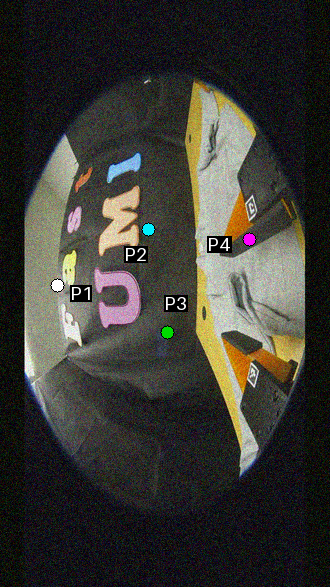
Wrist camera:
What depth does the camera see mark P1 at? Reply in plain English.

Relative to the camera, mark P1 sits at a depth of 668 millimetres.

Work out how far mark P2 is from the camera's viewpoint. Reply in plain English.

Mark P2 appears at a camera distance of 626 millimetres.

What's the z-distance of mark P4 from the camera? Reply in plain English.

Measured from the camera, mark P4 is 83 millimetres away.

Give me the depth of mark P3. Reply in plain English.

From the lens, mark P3 is about 673 millimetres away.

